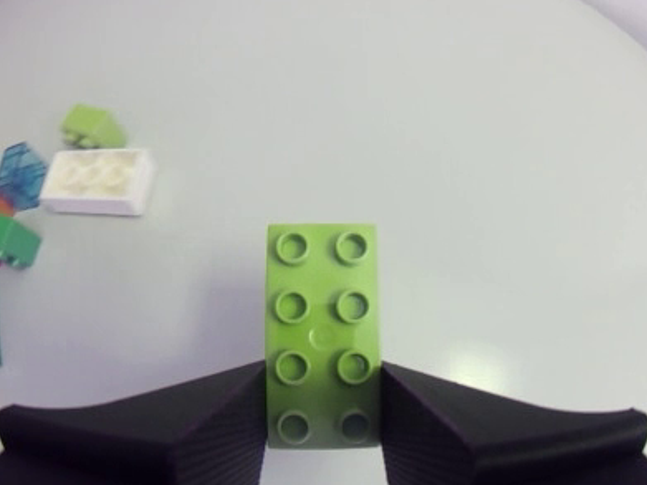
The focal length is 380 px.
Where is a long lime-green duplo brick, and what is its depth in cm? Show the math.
Location: (323, 331)
Edges: (323, 224), (323, 449)
Apparent size = 449 - 224 = 225 px
Real size: about 6.3 cm
Depth = focal length * real size / apparent size = 380 * 6.3 / 225 = 10.6 cm
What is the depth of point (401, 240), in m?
0.193
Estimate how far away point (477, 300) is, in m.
0.187
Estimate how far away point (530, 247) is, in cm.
19.9
